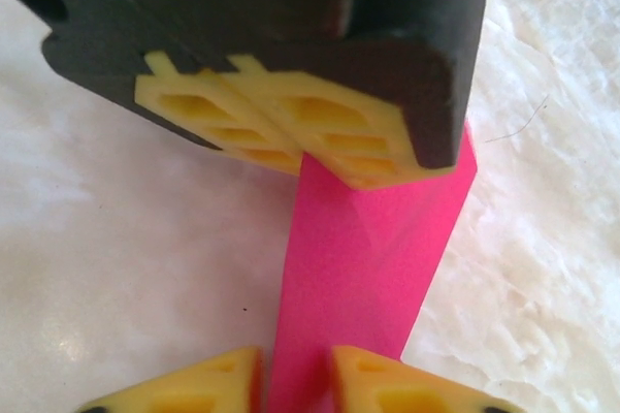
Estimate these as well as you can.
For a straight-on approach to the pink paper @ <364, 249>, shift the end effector 20 mm right and 11 mm up.
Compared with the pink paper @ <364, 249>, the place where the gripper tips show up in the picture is lower.
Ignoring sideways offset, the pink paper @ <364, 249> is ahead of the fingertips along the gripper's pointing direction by 33 mm.
